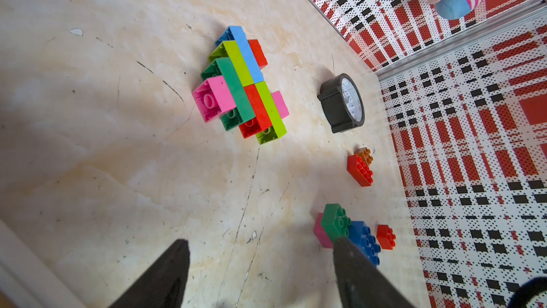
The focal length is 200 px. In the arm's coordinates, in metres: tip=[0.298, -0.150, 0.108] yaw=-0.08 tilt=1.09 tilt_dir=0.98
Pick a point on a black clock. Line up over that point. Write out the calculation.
Black clock: at (342, 103)
Going straight down, the gripper lands at: (175, 241)
Offset right in the picture: about 0.254 m
Offset up in the picture: about 0.203 m
Picture right, in the arm's axes = (cos(yaw), sin(yaw)) = (cos(-0.08), sin(-0.08)) = (0.997, -0.080)
Picture up, in the arm's axes = (-sin(yaw), cos(yaw)) = (0.080, 0.997)
Move = offset right * picture right + offset up * picture up = 0.254 * (0.997, -0.080) + 0.203 * (0.080, 0.997) = (0.269, 0.182) m
New position = tip + move = (0.298, -0.150) + (0.269, 0.182) = (0.567, 0.032) m
Distance to move = sqrt(0.269^2 + 0.182^2) = 0.325 m
Lined up to begin with (within 0.02 m)? 0.325 >= 0.02, so no
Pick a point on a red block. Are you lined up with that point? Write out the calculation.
Red block: at (359, 171)
Going straight down, the gripper lands at: (175, 241)
Offset right in the picture: about 0.331 m
Offset up in the picture: about 0.103 m
Picture right, in the arm's axes = (cos(yaw), sin(yaw)) = (cos(-0.08), sin(-0.08)) = (0.997, -0.080)
Picture up, in the arm's axes = (-sin(yaw), cos(yaw)) = (0.080, 0.997)
Move = offset right * picture right + offset up * picture up = 0.331 * (0.997, -0.080) + 0.103 * (0.080, 0.997) = (0.338, 0.076) m
New position = tip + move = (0.298, -0.150) + (0.338, 0.076) = (0.636, -0.074) m
Distance to move = sqrt(0.338^2 + 0.076^2) = 0.346 m
Lined up (within 0.02 m)? 0.346 >= 0.02, so no
